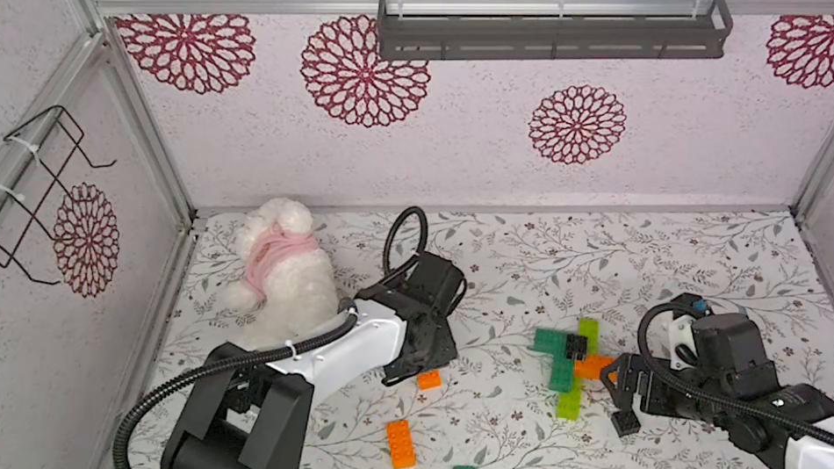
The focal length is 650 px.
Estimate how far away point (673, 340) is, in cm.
77.3
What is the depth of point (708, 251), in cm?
117.8
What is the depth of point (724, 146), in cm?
118.4
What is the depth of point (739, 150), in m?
1.192
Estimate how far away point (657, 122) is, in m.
1.142
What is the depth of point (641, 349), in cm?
69.2
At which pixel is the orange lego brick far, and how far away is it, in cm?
(590, 368), 97.7 cm
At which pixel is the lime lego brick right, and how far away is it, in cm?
(589, 328), 103.5 cm
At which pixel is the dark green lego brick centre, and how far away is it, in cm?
(553, 342), 101.1 cm
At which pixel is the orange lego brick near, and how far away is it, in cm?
(399, 433), 93.7 cm
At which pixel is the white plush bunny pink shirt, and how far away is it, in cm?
(285, 288), 103.3 cm
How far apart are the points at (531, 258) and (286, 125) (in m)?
0.488
